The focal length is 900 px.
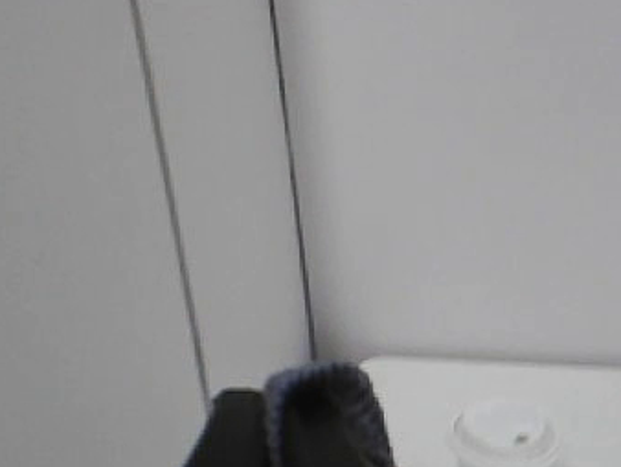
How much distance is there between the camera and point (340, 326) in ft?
3.703

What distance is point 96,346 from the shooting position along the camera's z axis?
0.516m

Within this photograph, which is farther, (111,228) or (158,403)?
(158,403)

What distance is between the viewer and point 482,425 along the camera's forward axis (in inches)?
30.45

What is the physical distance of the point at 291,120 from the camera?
39.91 inches

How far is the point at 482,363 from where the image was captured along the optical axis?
108.7 centimetres

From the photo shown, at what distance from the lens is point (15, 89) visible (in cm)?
43.1

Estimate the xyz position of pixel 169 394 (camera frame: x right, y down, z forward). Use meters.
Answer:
(-0.097, 0.111, 0.624)

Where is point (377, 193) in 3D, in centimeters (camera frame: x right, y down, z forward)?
(7.6, -4.5, 102.9)

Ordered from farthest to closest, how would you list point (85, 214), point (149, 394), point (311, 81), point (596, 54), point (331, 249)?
point (331, 249), point (311, 81), point (596, 54), point (149, 394), point (85, 214)

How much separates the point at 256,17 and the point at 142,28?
1.090 ft

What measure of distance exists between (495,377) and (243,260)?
0.395 metres

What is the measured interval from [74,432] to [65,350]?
0.158 feet

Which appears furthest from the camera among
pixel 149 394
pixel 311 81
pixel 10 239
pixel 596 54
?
pixel 311 81

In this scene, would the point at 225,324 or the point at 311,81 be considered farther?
the point at 311,81

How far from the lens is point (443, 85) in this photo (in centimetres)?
95.1

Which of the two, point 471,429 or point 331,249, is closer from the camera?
point 471,429

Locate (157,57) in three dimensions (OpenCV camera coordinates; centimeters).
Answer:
(-10.2, -11.7, 59.9)

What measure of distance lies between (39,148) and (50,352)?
105mm

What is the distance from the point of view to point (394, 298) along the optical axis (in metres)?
1.089

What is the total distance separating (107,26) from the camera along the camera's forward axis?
1.732 feet

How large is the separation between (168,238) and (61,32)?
18.7 cm

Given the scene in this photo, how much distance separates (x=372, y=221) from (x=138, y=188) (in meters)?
0.508
